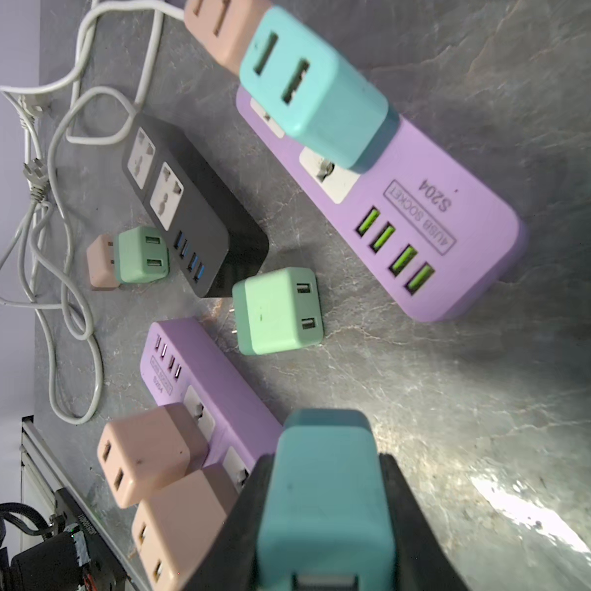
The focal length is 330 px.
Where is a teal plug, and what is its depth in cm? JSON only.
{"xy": [326, 534], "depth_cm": 6.1}
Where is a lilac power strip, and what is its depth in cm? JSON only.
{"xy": [431, 230], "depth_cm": 12.0}
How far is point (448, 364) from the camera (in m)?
0.148
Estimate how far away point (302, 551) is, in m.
0.061
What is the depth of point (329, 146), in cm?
11.2
